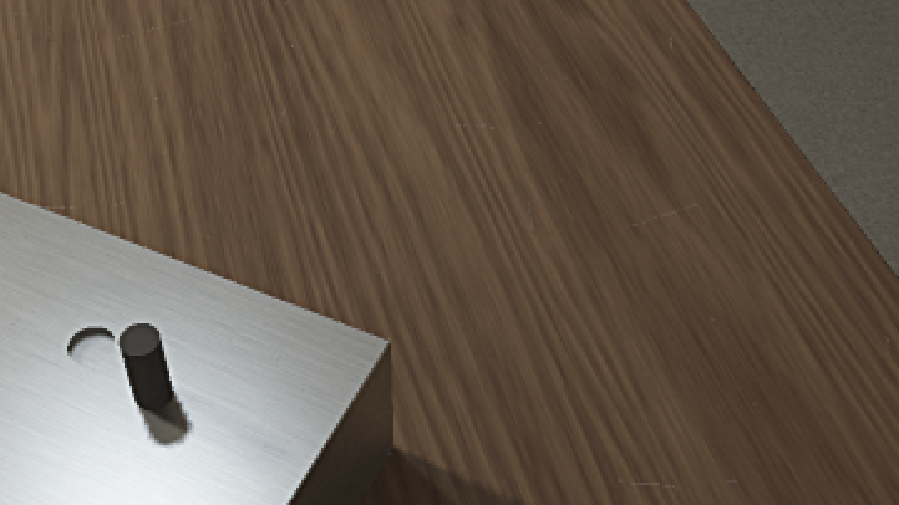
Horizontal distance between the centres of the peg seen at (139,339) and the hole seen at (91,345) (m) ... 0.028 meters
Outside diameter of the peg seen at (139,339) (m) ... 0.011 meters
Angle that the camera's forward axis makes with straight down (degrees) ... 43 degrees
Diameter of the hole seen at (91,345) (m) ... 0.014 meters
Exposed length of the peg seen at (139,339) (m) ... 0.025 meters
